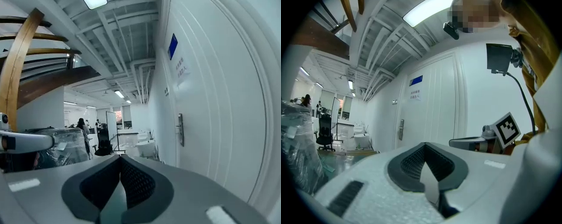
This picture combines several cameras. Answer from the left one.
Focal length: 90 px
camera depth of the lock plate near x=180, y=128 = 0.97m.
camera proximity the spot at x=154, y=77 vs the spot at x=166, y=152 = The spot at x=166, y=152.
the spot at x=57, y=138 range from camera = 0.81m.
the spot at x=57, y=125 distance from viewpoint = 1.91m.
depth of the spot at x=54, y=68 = 1.80m.
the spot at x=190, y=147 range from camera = 0.75m.
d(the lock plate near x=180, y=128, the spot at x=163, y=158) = 1.45m.
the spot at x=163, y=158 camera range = 2.08m.
